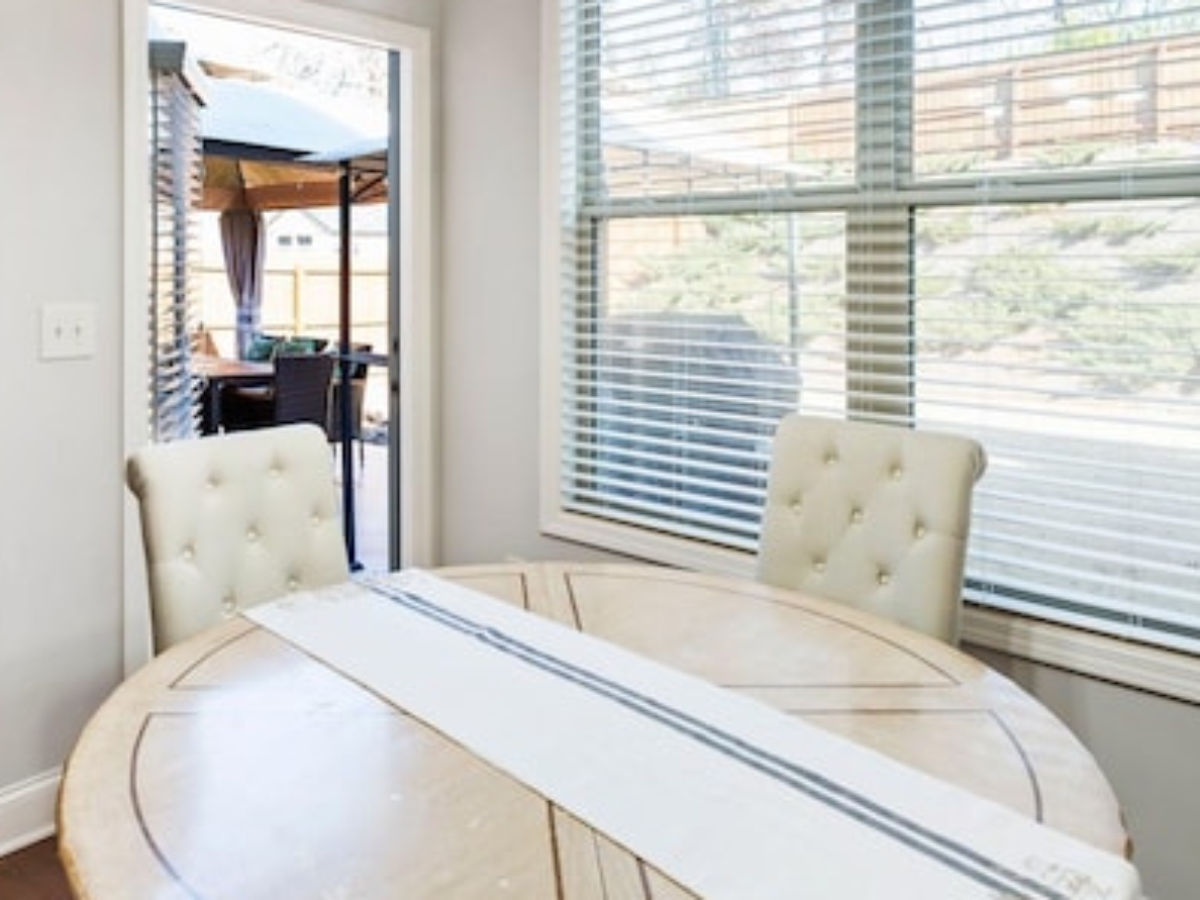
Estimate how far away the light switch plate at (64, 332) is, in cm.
230.7
